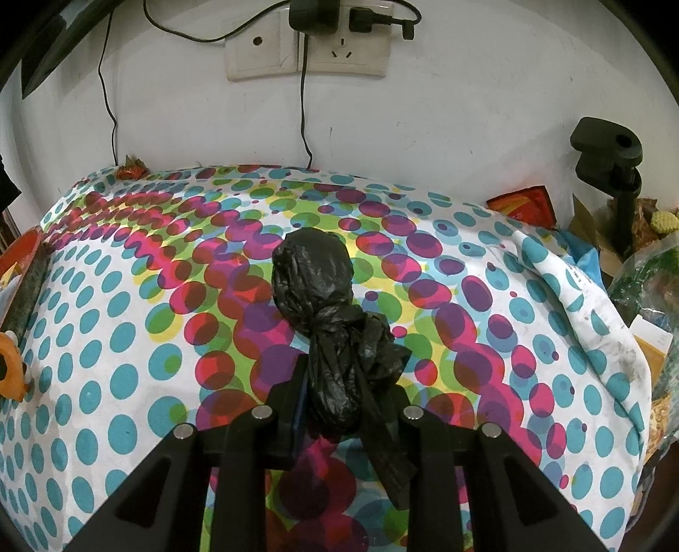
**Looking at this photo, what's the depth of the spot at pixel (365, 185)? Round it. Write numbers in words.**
Twenty-five centimetres.

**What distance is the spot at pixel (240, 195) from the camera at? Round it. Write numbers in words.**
Twenty-three centimetres.

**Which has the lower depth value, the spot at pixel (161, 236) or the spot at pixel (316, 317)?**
The spot at pixel (316, 317).

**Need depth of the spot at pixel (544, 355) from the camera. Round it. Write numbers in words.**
Thirteen centimetres.

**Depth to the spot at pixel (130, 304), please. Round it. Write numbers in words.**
Fourteen centimetres.

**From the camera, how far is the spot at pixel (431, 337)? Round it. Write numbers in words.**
Fourteen centimetres.

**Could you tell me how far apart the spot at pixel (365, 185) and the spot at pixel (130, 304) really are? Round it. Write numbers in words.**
Twenty-four centimetres.

